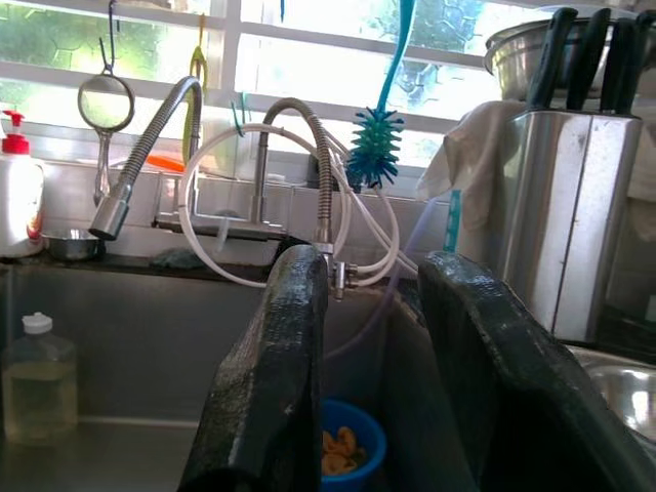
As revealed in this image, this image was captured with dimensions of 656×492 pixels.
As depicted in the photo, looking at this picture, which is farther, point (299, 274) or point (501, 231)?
point (501, 231)

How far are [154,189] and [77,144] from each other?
13.6cm

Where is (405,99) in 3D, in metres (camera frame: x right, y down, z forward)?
(0.129, -0.225, 0.654)

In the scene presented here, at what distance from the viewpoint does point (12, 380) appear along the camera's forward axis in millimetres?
509

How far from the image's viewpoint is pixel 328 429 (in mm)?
561

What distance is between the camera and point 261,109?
593 millimetres

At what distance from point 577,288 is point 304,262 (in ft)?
1.27

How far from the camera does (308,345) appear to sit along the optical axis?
2.45 inches

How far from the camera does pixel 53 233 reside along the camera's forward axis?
578 millimetres

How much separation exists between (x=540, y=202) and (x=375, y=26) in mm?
404

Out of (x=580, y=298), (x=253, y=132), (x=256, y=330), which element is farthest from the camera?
(x=253, y=132)

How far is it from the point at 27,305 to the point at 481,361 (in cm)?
63.9

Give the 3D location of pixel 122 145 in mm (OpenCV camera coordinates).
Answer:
(-309, -146, 623)

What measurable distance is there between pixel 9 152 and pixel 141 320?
27.8cm

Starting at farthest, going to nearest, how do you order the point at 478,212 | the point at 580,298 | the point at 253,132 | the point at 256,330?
the point at 253,132 → the point at 478,212 → the point at 580,298 → the point at 256,330

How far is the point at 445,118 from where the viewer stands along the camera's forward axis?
632mm

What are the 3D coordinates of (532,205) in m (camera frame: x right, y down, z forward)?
(0.203, -0.034, 0.398)

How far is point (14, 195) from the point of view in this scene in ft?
1.74

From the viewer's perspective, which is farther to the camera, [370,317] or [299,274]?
[370,317]

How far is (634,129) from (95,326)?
66.3 cm

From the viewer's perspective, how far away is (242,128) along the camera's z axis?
55.3 centimetres

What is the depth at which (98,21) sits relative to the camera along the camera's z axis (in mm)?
598
